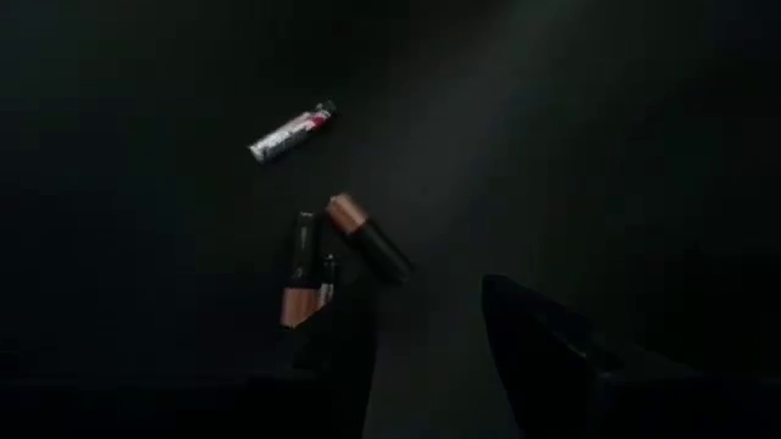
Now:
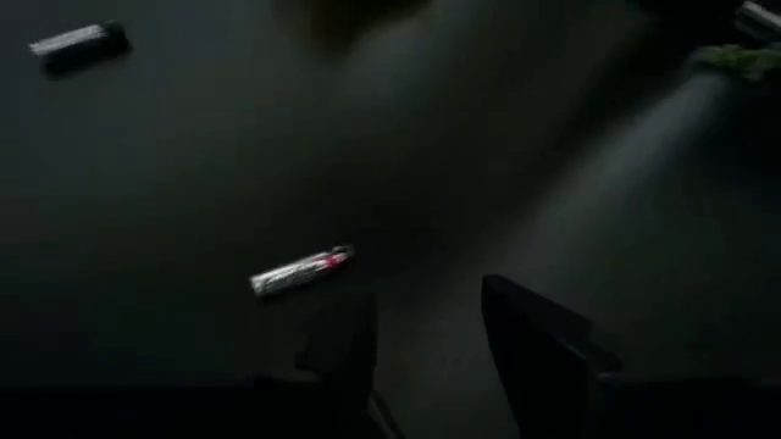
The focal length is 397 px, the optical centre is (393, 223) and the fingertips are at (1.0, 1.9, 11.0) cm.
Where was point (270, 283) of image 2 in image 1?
[269, 150]
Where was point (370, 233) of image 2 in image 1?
[349, 83]
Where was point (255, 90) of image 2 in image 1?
out of view
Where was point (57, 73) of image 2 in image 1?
out of view
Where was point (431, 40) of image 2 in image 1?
out of view
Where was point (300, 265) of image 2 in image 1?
[292, 127]
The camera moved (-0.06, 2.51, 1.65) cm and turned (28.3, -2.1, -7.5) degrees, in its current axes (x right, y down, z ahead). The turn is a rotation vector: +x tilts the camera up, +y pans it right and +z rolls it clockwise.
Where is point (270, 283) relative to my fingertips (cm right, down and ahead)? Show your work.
Match in image 1: (269, 150)
Lens distortion: small
Corrected for the turn = (269, 150) rotated by (-28.3, 2.1, 7.5) degrees = (280, 335)
Parallax in y = 335 − 283 = 52 px
Pixels from centre = 335 − 223 = 112 px
Depth = (focal length × move down − pixels from centre × move ahead) ÷ parallax = (397 × 2.51 − 112 × 1.65) ÷ 52 = (996.47 − 184.8) ÷ 52 = 811.67 ÷ 52 = 15.6 cm
Right of the camera = (x − centre x) × depth ÷ focal length = (270 − 393) × 15.6 ÷ 397 = -4.8 cm
Down from the camera = (y − centre y) × depth ÷ focal length = (283 − 223) × 15.6 ÷ 397 = 2.4 cm
From the fingertips = (right, down, depth) − fingertips = (-4.8, 2.4, 15.6) − (1.0, 1.9, 11.0) = (-5.8, 0.5, 4.6) cm
Would closing now pinch that exact spot? no
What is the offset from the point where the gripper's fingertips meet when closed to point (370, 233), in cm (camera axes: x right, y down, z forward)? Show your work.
Match in image 1: (349, 83)
Lens distortion: small
Corrected for the turn = (349, 83) rotated by (-28.3, 2.1, 7.5) degrees = (371, 281)
Parallax in y = 281 − 233 = 48 px
Pixels from centre = 281 − 223 = 58 px
Depth = (focal length × move down − pixels from centre × move ahead) ÷ parallax = (397 × 2.51 − 58 × 1.65) ÷ 48 = (996.47 − 95.7) ÷ 48 = 900.77 ÷ 48 = 18.8 cm
Right of the camera = (x − centre x) × depth ÷ focal length = (370 − 393) × 18.8 ÷ 397 = -1.1 cm
Down from the camera = (y − centre y) × depth ÷ focal length = (233 − 223) × 18.8 ÷ 397 = 0.5 cm
From the fingertips = (right, down, depth) − fingertips = (-1.1, 0.5, 18.8) − (1.0, 1.9, 11.0) = (-2.1, -1.4, 7.8) cm
Would closing now pinch that exact spot? no
